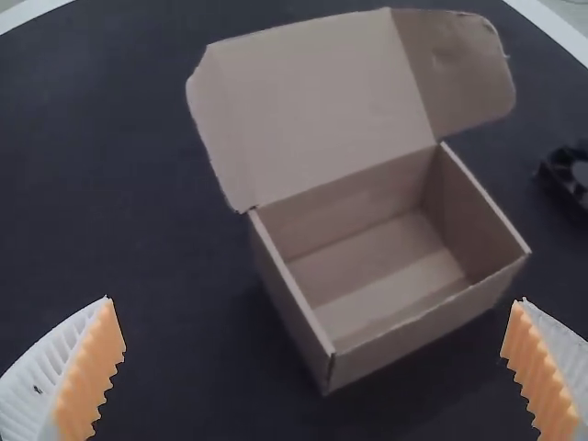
farther one between the point at (259, 25) and the point at (511, 128): point at (259, 25)
measured depth of the point at (345, 240) (cm): 45.8
deeper of the point at (461, 249) and the point at (242, 384): point at (461, 249)
